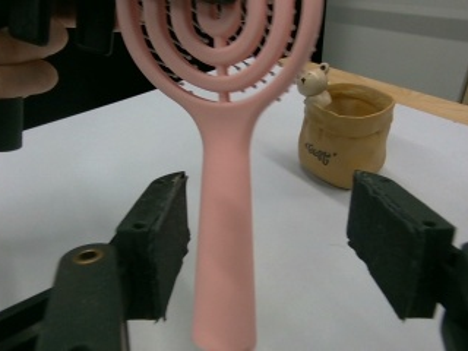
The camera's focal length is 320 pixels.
Would the small tan sack-shaped pouch make it through a 0.06 meters-wide passage? Answer: No
What is the depth value of the small tan sack-shaped pouch? Answer: 0.267 meters
